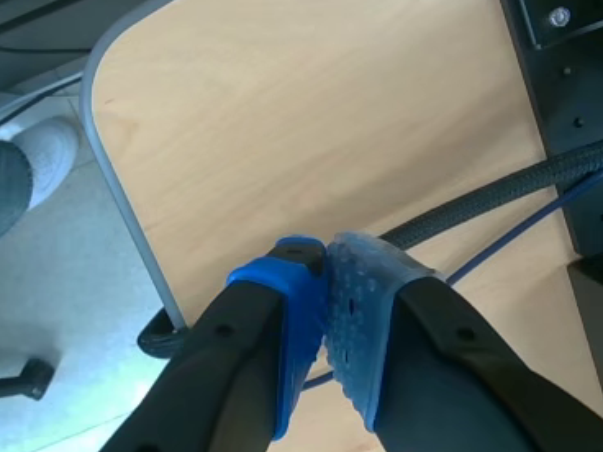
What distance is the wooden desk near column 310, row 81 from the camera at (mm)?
The wooden desk near column 310, row 81 sits about 367 millimeters away.
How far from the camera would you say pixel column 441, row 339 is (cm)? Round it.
That's 9 centimeters.
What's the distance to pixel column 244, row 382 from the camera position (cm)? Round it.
Around 9 centimeters.
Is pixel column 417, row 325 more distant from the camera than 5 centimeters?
Yes.
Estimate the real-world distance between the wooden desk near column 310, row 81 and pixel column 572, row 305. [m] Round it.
~0.22 meters
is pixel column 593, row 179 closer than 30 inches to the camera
Yes.
